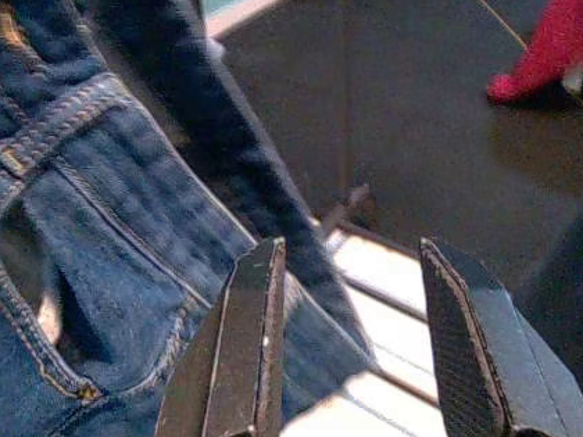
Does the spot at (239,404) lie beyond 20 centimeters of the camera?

no

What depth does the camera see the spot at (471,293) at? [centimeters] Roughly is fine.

9 centimeters

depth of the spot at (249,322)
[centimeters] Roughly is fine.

8 centimeters

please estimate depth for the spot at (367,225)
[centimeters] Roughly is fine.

105 centimeters

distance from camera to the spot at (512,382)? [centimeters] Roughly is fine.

7 centimeters

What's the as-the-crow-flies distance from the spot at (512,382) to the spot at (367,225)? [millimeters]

977 millimeters

